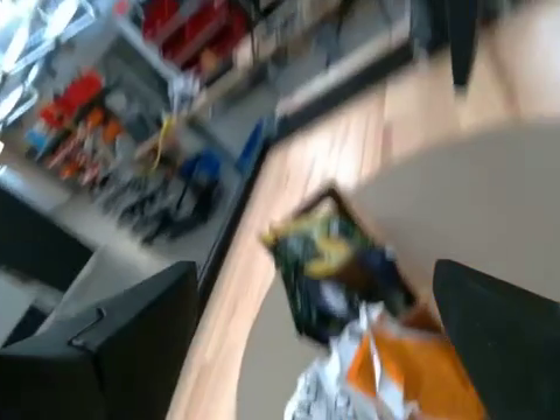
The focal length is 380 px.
Q: Checking: how far is the point at [162, 61] from my camera right now? Use metres.
A: 4.66 m.
Q: Is the point at [142, 151] nearer to the camera than the point at [448, 274], or the other way round?
A: The point at [448, 274].
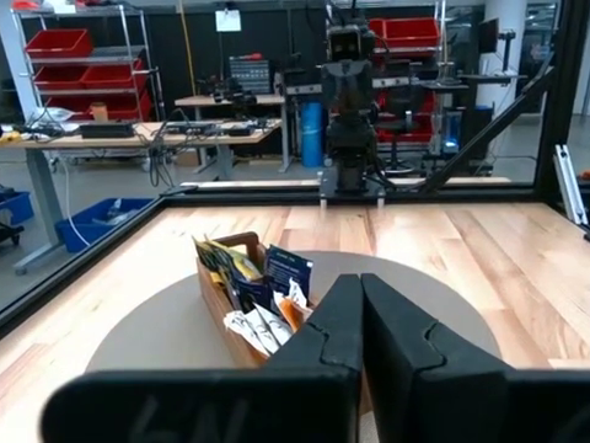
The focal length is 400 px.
Q: Checking: how far is the point at [197, 391] from my camera right now? Use metres.
A: 0.04 m.
Q: Is the point at [273, 266] nearer to the camera than the point at [110, 295], or the other way round?
A: The point at [273, 266].
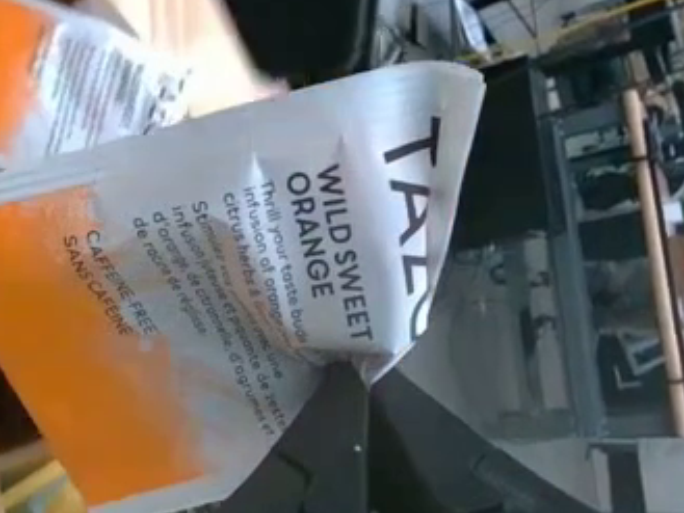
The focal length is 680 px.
Q: Checking: how far is the point at [123, 181] from my camera right now? Use metres.
A: 0.10 m.
Q: Is the point at [344, 262] nearer to the camera than the point at [651, 181], or the other way round?
A: The point at [344, 262].
